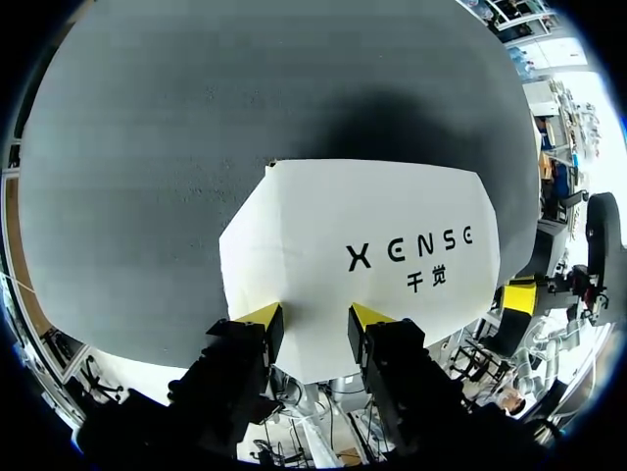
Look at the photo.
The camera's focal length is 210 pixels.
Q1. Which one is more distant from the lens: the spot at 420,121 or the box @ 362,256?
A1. The spot at 420,121

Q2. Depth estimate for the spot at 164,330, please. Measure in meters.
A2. 0.148 meters

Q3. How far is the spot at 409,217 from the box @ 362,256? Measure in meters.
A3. 0.041 meters

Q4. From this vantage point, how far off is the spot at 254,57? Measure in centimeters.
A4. 12.6 centimeters

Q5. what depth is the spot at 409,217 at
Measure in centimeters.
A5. 12.2 centimeters

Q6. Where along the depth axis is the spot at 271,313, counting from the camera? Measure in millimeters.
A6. 94 millimeters

